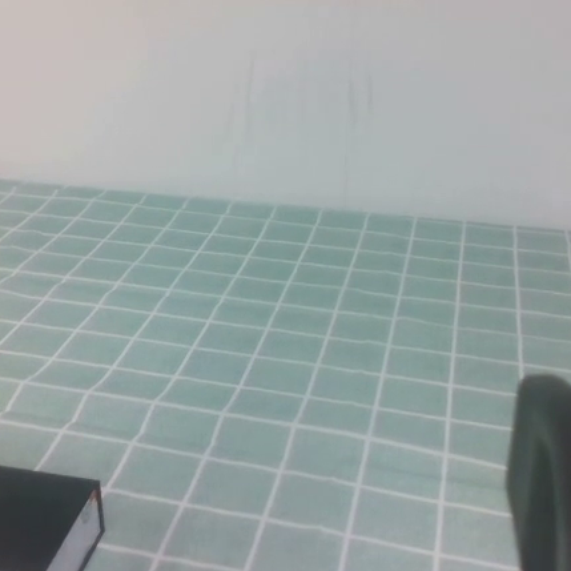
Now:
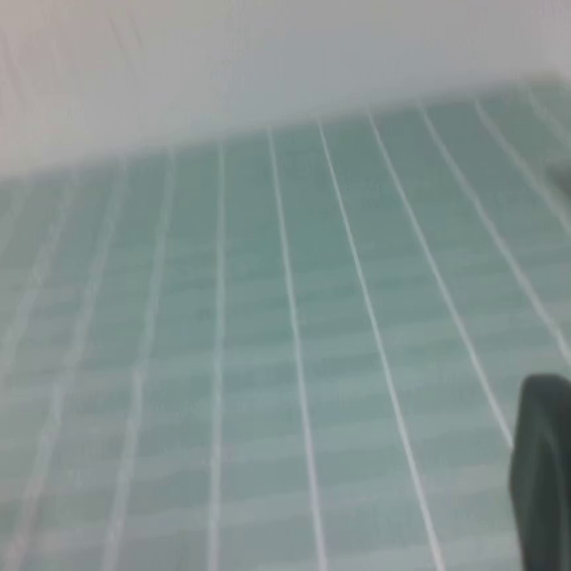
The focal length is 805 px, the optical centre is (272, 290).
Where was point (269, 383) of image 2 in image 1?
[415, 476]
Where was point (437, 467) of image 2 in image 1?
out of view
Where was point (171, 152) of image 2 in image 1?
[367, 218]
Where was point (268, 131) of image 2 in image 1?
[465, 223]
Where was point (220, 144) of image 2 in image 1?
[415, 223]
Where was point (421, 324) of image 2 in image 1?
out of view
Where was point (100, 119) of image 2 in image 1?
[313, 172]
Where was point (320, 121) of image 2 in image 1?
[518, 227]
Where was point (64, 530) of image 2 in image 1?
[202, 551]
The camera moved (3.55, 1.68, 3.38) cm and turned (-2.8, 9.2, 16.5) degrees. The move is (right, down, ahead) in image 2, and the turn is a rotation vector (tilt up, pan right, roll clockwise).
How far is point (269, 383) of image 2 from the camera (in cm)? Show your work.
Match in image 1: (415, 476)
Lens distortion: small
Corrected for the turn = (415, 476) rotated by (2.8, -9.2, -16.5) degrees = (325, 404)
Parallax in x = 325 − 269 = 56 px
Pixels from centre = 325 − 272 = 53 px
Depth = (focal length × move right − pixels from centre × move ahead) ÷ parallax = (805 × 3.55 − 53 × 3.38) ÷ 56 = (2857.75 − 179.14) ÷ 56 = 2678.61 ÷ 56 = 47.8 cm
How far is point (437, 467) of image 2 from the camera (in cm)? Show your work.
Match in image 1: out of view, so can't triangulate
Depth by eye ≈ 40.5 cm
